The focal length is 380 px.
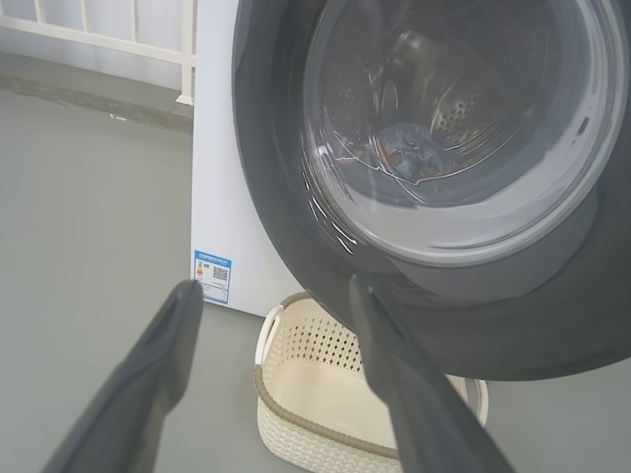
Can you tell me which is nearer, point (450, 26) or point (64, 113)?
point (450, 26)

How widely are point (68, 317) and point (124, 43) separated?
1160 mm

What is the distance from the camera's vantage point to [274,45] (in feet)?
1.432

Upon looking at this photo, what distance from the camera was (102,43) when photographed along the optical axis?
1375mm

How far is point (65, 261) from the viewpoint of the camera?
2.435ft

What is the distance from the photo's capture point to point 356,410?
2.033ft

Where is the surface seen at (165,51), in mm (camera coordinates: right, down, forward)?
(-548, -677, 1372)

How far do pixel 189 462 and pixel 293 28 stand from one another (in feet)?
1.851

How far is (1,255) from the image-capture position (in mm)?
718

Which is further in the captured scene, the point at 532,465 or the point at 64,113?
the point at 64,113

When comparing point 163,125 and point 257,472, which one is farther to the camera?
point 163,125

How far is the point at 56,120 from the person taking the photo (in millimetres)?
1280

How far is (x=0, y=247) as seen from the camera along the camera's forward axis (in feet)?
2.411

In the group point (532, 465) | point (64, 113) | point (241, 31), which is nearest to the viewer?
point (241, 31)

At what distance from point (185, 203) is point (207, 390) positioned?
0.574 m

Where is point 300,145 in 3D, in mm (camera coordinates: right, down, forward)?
(-19, -119, 508)

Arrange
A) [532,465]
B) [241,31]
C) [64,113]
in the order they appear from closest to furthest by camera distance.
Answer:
1. [241,31]
2. [532,465]
3. [64,113]

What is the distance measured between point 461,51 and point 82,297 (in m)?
0.730

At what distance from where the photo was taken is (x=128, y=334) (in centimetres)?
63.1

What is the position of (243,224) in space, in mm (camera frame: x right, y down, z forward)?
(-113, -17, 599)

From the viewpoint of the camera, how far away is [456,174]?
0.545 m

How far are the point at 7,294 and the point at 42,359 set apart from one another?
0.585ft

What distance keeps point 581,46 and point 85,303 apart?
0.825 meters
